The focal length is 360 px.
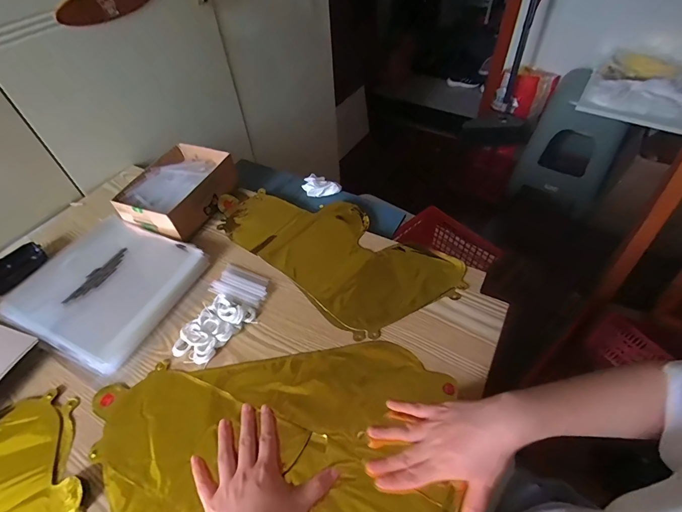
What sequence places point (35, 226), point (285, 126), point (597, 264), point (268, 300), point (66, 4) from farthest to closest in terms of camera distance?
point (285, 126)
point (597, 264)
point (35, 226)
point (66, 4)
point (268, 300)

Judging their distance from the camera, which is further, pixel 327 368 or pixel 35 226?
pixel 35 226

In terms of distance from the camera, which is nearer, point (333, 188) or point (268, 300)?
point (268, 300)

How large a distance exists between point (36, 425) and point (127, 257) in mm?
254

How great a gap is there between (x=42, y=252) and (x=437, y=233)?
3.009 ft

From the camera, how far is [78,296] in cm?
53.9

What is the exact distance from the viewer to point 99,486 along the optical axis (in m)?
0.393

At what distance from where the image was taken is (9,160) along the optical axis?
0.629m

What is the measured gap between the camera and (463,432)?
1.191ft

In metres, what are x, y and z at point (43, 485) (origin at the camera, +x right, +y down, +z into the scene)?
(-0.327, 0.253, 0.394)

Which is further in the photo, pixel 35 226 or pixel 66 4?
pixel 35 226

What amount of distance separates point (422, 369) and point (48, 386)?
491mm

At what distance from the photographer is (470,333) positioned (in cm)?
49.2

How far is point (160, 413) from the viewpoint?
1.443 feet

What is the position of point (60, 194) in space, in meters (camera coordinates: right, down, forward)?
(-0.555, -0.121, 0.708)

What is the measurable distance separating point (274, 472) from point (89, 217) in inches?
23.66

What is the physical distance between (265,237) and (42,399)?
373mm

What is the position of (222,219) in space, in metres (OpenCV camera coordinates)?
(-0.220, -0.067, 0.666)

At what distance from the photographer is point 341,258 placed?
59.1cm

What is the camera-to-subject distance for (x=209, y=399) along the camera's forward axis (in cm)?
44.9

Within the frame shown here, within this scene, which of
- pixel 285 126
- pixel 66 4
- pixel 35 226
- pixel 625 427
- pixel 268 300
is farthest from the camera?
pixel 285 126

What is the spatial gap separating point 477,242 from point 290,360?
73.3cm

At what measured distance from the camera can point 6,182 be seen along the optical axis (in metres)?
0.636
